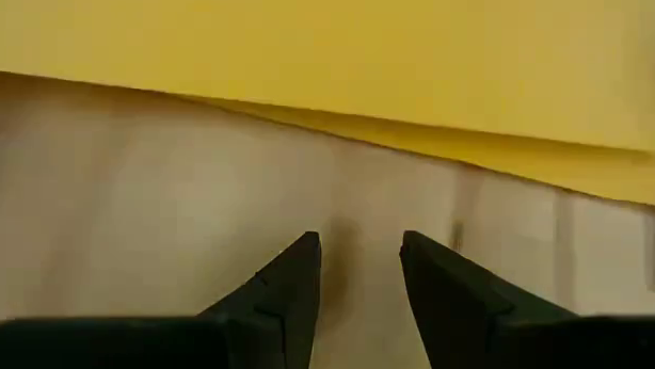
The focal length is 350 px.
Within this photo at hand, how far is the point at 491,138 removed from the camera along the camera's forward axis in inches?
5.23

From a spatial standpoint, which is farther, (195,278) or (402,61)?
(402,61)

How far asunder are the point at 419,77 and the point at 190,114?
8.4 centimetres

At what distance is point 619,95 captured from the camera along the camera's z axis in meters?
0.144

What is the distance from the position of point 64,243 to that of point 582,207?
0.185 meters

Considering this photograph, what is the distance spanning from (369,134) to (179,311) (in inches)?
3.32

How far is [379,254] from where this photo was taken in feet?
0.388

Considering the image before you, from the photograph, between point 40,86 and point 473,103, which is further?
point 473,103

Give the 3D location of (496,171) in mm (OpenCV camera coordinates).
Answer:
(65, -5, 131)

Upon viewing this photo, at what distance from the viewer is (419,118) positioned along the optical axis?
126mm

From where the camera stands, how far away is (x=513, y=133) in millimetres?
131

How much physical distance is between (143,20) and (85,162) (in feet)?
0.169

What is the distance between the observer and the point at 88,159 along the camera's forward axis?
0.106 metres

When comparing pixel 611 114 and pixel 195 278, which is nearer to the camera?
pixel 195 278

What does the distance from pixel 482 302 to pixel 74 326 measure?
60 mm

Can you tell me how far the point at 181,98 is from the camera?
0.381 ft

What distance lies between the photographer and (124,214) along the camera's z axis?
10.5 centimetres

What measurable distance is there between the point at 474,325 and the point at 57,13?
14.8 centimetres

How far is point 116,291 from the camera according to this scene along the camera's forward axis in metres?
0.100

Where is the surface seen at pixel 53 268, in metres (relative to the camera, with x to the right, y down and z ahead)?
(-0.077, 0.024, 0.098)

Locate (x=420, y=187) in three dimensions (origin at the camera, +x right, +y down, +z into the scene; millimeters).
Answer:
(34, 1, 126)
